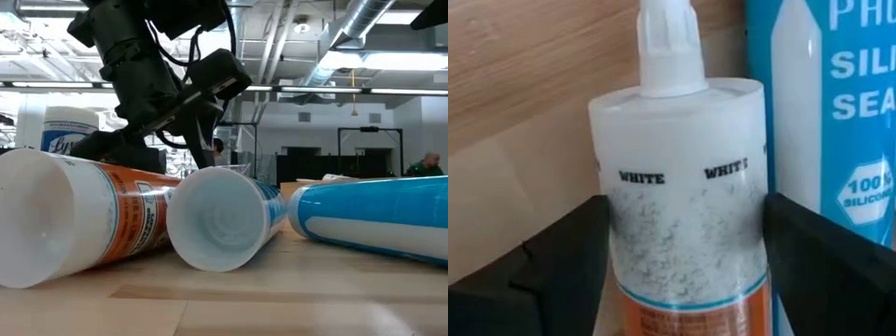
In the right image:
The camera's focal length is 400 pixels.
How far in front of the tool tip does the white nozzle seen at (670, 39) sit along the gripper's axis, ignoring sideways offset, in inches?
0.2 inches.
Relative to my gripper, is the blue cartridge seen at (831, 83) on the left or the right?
Right.
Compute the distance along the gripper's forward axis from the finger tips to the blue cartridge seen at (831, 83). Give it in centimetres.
1.7 centimetres.
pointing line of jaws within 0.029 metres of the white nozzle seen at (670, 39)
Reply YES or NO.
NO.
